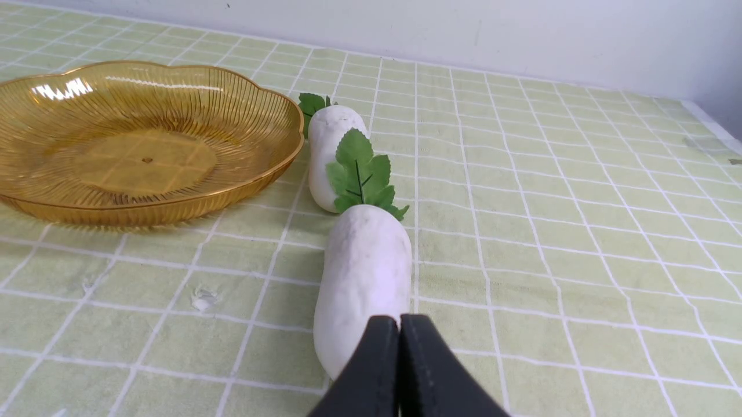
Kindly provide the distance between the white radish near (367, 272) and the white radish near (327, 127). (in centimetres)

Measured in 3D, the distance from the white radish near (367, 272) to the white radish near (327, 127) is 17 cm.

